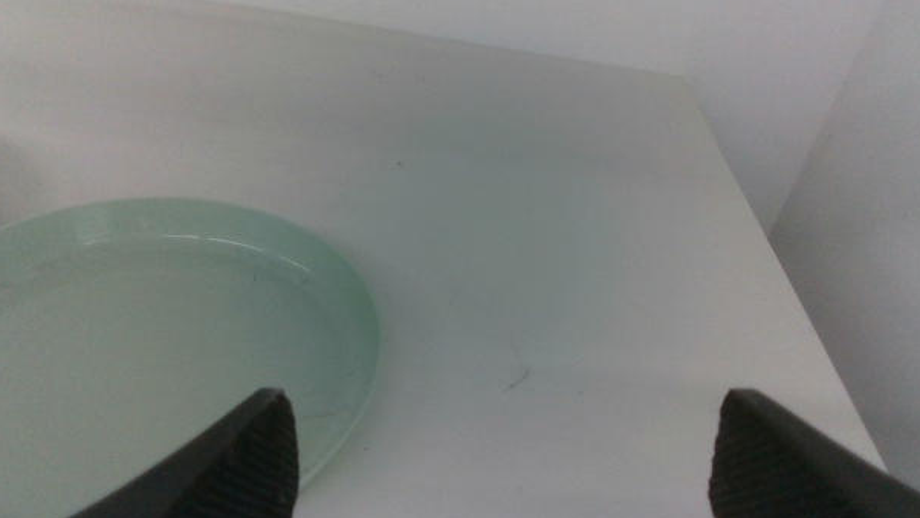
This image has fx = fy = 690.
**Question:** Work out how far the mint green bowl at (153, 343) is from the camera's viewpoint. No need to be exact.
**Answer:** Relative to the camera, the mint green bowl at (153, 343) sits at a depth of 287 mm.

**Question:** In image terms, is the mint green bowl at (153, 343) left of the end effector? Write 1 for yes and 0 for no.
**Answer:** 1

